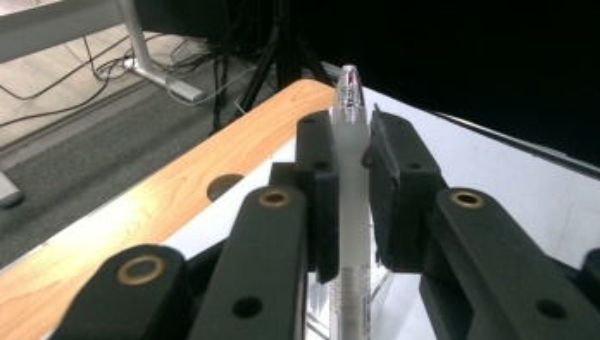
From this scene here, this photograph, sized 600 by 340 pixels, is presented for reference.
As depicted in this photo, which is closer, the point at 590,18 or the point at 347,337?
the point at 347,337

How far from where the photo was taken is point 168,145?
1444mm

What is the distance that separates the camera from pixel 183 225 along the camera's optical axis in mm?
384

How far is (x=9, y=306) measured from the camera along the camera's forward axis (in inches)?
12.70

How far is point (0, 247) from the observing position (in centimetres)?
110.7

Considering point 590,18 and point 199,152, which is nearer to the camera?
point 199,152

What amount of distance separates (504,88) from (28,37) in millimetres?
1611

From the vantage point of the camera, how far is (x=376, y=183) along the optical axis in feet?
0.31

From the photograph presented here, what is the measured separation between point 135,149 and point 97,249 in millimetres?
1154

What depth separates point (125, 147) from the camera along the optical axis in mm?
1432

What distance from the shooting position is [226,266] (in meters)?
0.06

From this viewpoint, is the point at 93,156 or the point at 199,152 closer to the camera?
the point at 199,152

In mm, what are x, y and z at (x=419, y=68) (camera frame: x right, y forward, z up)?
(403, 1238, 341)

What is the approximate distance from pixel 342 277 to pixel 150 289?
0.05 metres

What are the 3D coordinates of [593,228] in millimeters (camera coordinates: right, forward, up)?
(297, 355, -59)

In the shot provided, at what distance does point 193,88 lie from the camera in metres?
1.66

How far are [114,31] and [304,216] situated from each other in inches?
96.12

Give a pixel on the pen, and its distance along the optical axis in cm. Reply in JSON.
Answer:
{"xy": [350, 223], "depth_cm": 9.9}
